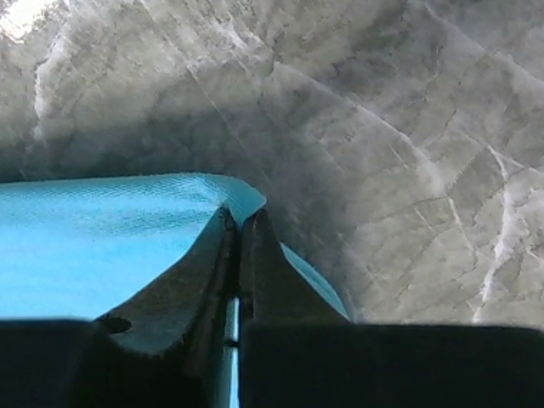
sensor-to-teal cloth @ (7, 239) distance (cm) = 22.3
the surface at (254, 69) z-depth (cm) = 15.0
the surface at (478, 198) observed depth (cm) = 17.1
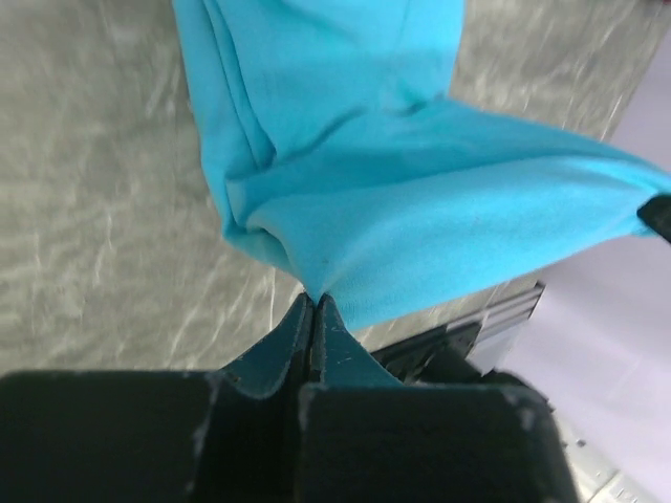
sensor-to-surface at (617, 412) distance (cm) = 65.1
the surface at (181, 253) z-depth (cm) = 25.7
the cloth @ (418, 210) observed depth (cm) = 16.8
